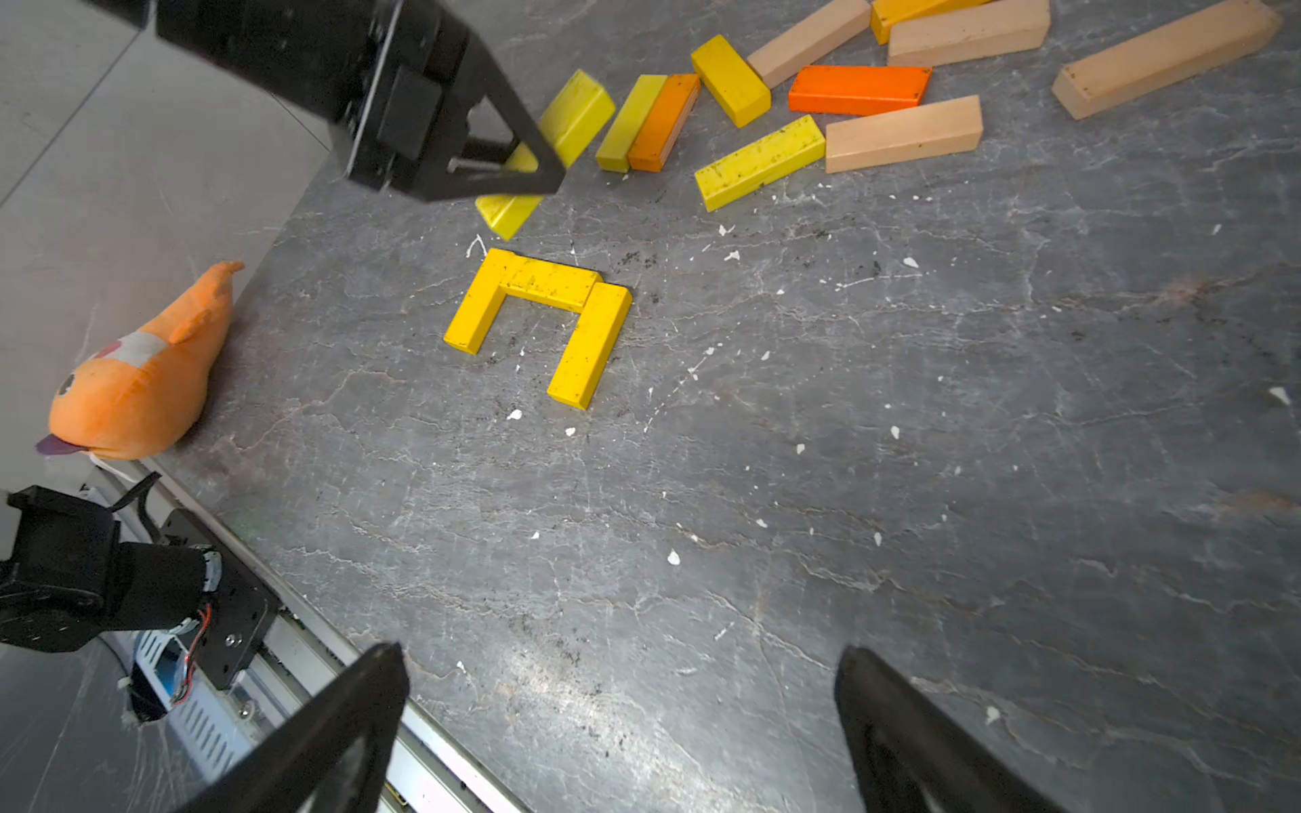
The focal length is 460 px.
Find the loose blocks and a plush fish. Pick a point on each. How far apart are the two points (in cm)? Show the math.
Loose blocks: pixel (905, 134), depth: about 30.1 cm
Plush fish: pixel (141, 380), depth: about 44.0 cm
Offset in the image plane: about 67.0 cm
Depth offset = 44.0 - 30.1 = 13.9 cm
Straight-line distance = sqrt(offset in the image plane^2 + depth offset^2) = sqrt(67.0^2 + 13.9^2) = 68.4 cm
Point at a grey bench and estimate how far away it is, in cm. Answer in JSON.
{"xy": [774, 507], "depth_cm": 26.4}
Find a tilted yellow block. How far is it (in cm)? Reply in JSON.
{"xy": [581, 112], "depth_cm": 23.6}
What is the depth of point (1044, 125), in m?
0.284
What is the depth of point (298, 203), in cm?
59.4
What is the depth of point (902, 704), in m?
0.077
